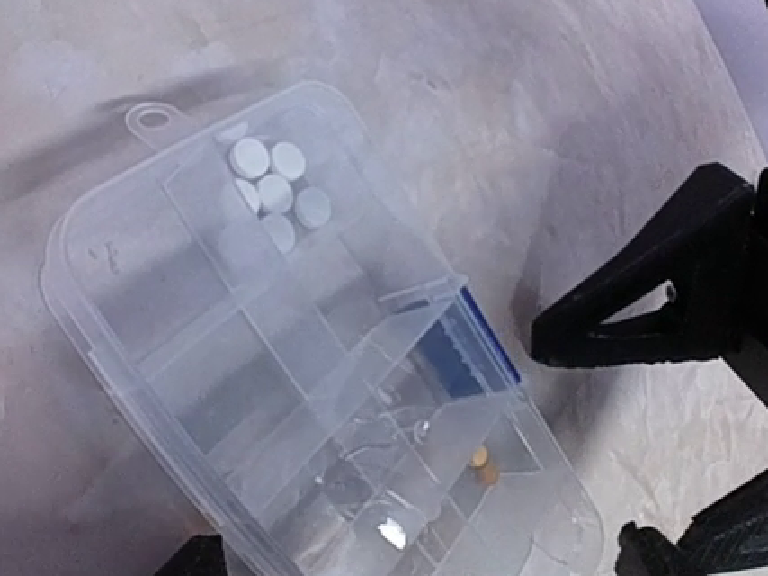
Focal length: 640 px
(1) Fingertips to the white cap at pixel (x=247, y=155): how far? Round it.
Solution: I estimate 3 inches.
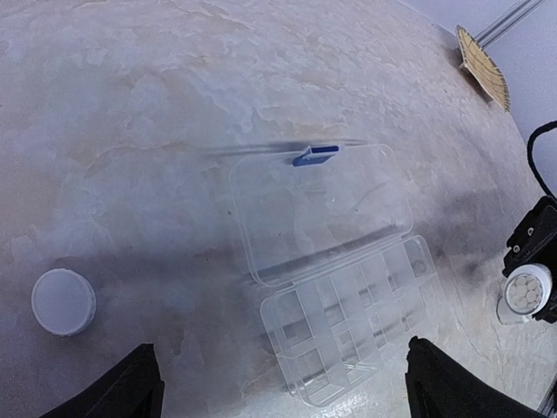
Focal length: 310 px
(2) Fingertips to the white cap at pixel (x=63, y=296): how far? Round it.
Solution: I estimate 4 inches.
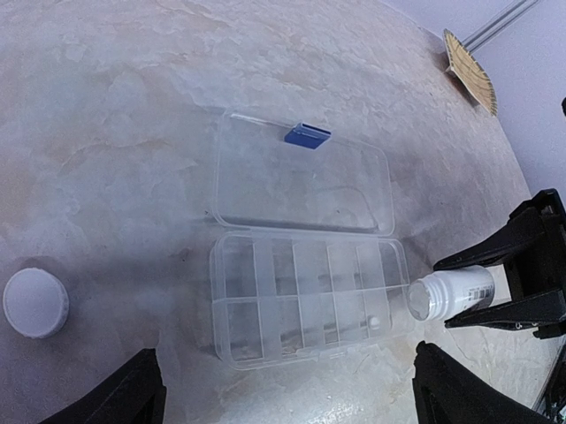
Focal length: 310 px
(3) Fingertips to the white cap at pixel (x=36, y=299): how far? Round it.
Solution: I estimate 4 inches.
